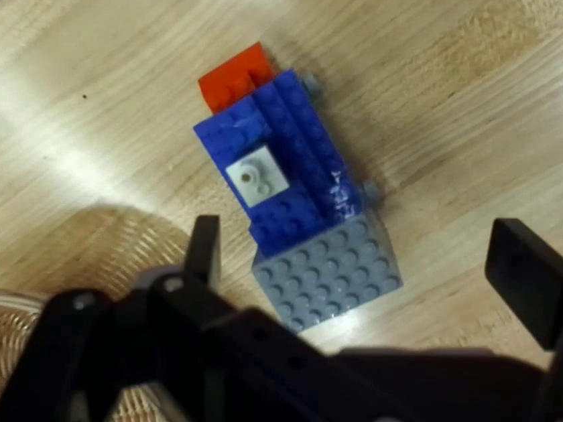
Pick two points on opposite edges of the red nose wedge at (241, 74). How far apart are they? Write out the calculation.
True size ≈ 3.2 cm
Edges: (203, 98), (268, 58)
Size in the image = √((268 - 203)² + (98 - 58)²) = 76 px
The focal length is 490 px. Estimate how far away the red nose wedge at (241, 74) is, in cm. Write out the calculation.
Distance from the camera = focal length × true size / size in the image = 490 × 3.2 / 76 = 20.6 cm
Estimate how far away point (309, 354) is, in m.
0.085
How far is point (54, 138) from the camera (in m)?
0.249
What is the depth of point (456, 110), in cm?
21.8
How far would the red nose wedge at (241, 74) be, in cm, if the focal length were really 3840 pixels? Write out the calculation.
Distance from the camera = focal length × true size / size in the image = 3840 × 3.2 / 76 = 161.7 cm
